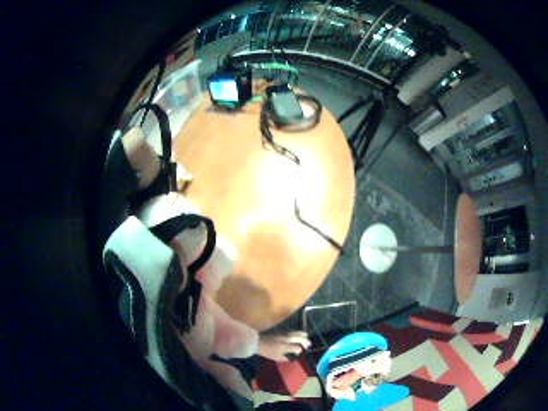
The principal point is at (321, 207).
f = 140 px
What distance is the spot at (278,108) from the camera at?
=> ~285 mm
Which is closer to where the photo was taken from, the spot at (322,154) or the spot at (309,254)?
=> The spot at (309,254)
Is the spot at (329,194) nearer than 700 mm to the camera or not? Answer yes or no.
=> Yes
Let me check the distance from the spot at (220,166) to the spot at (278,108).
=> ~199 mm
At what distance from the camera does the spot at (343,182) appear?
=> ~304 mm
I'm wondering how far the spot at (319,182) is from the spot at (322,154).
=> ~71 mm
